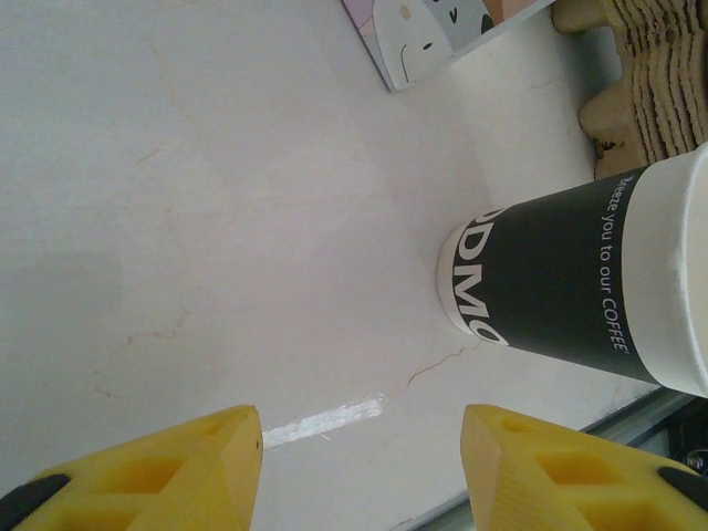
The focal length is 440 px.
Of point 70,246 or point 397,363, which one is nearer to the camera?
point 70,246

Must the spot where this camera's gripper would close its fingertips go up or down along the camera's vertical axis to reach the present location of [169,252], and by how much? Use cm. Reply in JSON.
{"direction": "up", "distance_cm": 3.9}

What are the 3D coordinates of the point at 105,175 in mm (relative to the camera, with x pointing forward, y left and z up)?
(139, 80, 29)

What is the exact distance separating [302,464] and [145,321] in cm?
8.3

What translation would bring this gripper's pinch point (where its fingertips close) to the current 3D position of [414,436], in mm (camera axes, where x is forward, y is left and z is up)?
(110, -26, -45)

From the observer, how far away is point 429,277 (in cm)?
21.3

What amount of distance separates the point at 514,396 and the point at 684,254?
5.85 inches

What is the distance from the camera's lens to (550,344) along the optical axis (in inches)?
6.55

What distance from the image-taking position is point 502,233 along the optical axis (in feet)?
0.597

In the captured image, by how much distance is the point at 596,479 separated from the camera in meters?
0.068

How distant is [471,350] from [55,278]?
18.4 centimetres

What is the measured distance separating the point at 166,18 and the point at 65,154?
60mm

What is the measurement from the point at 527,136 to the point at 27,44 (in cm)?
24.0

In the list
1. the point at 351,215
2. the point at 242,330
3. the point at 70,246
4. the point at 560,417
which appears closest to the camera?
the point at 70,246

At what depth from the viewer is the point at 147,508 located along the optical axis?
2.24 inches

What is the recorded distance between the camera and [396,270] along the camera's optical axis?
0.661 ft

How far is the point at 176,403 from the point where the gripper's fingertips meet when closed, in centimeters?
8.3

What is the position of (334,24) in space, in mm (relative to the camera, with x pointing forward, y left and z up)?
(188, 9, 105)

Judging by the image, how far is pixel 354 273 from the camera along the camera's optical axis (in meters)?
0.189

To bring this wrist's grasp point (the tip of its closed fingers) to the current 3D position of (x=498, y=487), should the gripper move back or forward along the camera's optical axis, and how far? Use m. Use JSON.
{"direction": "back", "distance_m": 0.022}

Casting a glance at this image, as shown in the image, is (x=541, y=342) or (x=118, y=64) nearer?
(x=118, y=64)

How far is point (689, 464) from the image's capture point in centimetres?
34.8

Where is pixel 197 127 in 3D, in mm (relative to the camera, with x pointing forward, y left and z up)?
(155, 56, 49)

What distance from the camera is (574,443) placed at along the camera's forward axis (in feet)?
0.234

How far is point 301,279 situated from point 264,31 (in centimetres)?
9.9

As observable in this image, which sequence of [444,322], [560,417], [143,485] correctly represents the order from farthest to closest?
[560,417]
[444,322]
[143,485]

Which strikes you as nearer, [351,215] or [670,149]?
[351,215]
